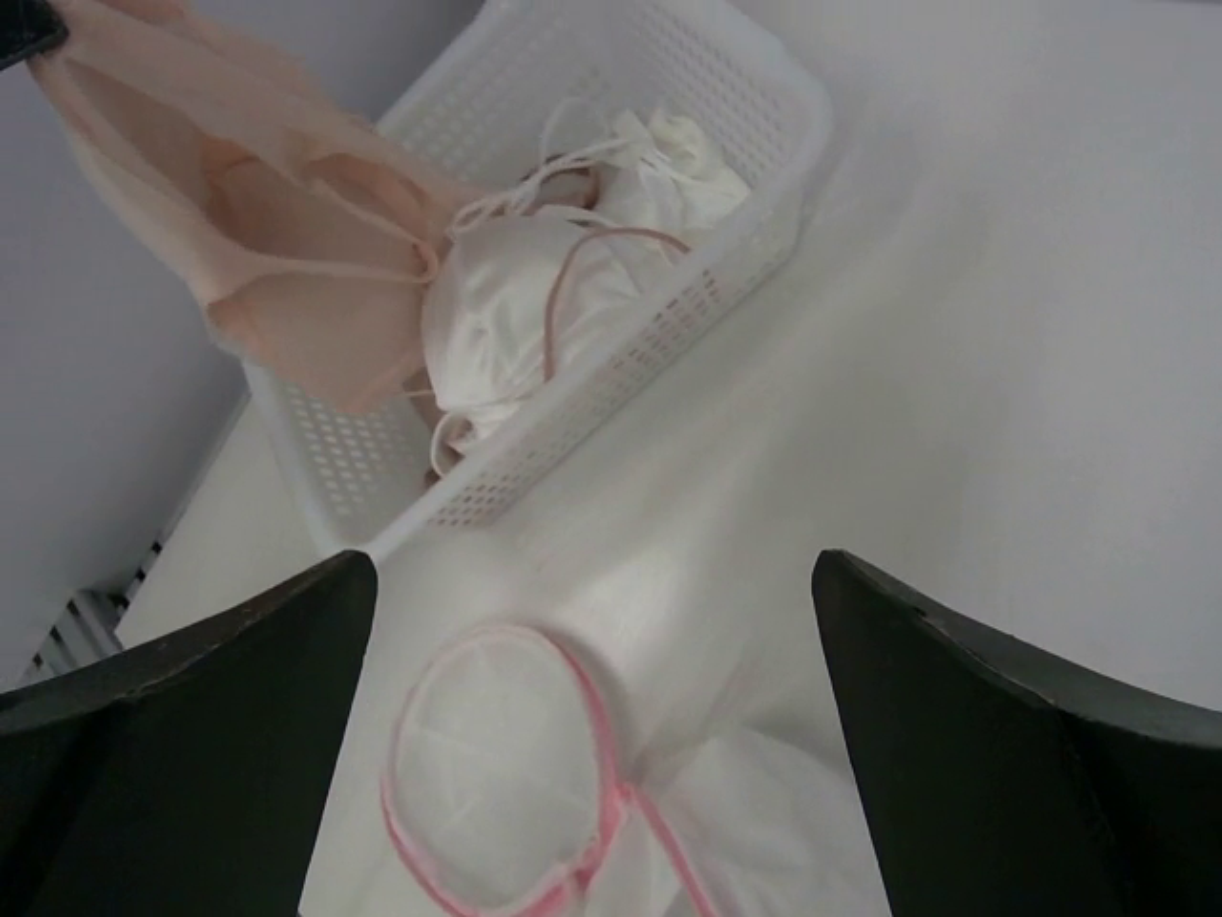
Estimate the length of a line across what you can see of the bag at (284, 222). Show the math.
True span ≈ 20.7 cm
Endpoints: (46, 55), (418, 316)
Apparent span = √((418 - 46)² + (316 - 55)²) = 454 px
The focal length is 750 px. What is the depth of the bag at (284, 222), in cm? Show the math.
Distance = focal length × true span / apparent span = 750 × 20.7 / 454 = 34.2 cm
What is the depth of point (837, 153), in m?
0.443
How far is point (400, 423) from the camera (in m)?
0.529
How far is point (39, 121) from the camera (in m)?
0.529
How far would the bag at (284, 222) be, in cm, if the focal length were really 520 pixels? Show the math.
Distance = focal length × true span / apparent span = 520 × 20.7 / 454 = 23.7 cm
